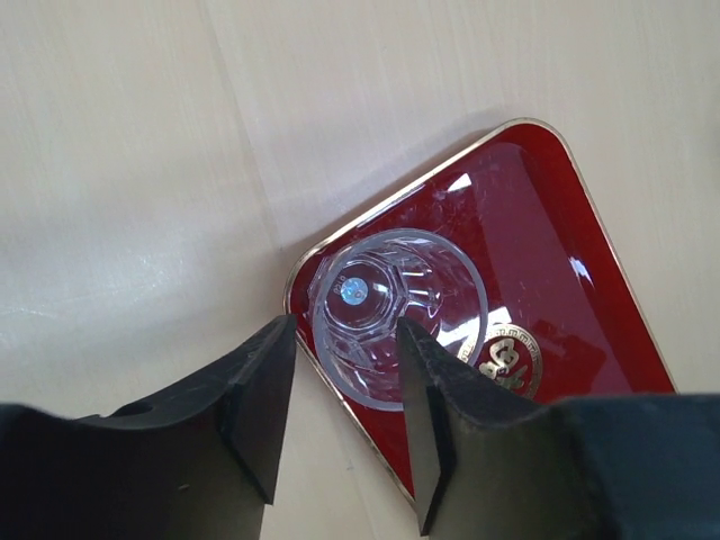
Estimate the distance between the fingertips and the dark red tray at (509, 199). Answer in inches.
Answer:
~5.2 in
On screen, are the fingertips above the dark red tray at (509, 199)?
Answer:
no
